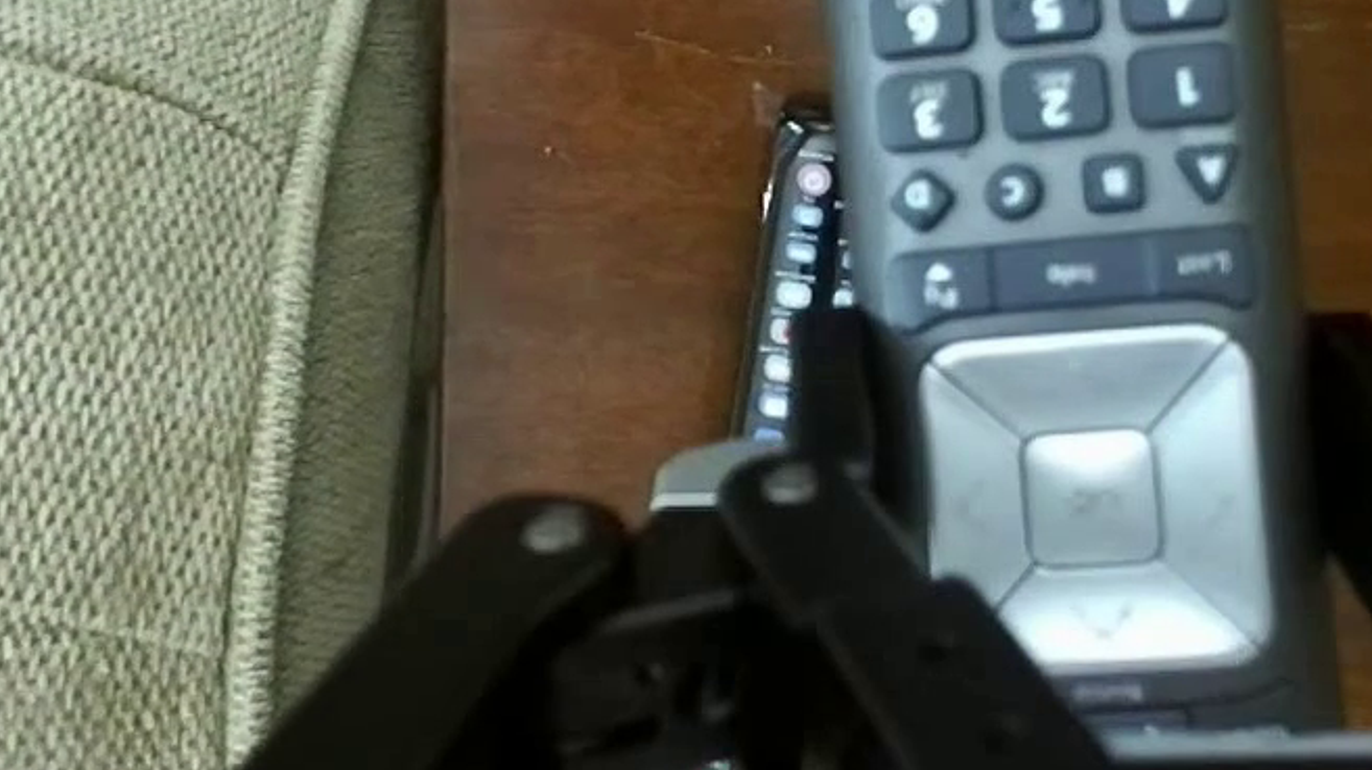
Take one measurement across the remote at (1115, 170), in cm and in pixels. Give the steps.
Real span ~ 4.5 cm
Edges: (853, 192), (1286, 157)
Span in pixels = sqrt((1286 - 853)**2 + (192 - 157)**2) = 434 px
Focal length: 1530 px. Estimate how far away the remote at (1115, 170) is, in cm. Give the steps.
Depth = focal length * real span / span in pixels = 1530 * 4.5 / 434 = 15.9 cm
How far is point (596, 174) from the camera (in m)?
0.40
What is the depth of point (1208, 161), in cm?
15.7
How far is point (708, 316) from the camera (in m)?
0.41
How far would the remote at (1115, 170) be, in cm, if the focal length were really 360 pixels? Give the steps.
Depth = focal length * real span / span in pixels = 360 * 4.5 / 434 = 3.7 cm
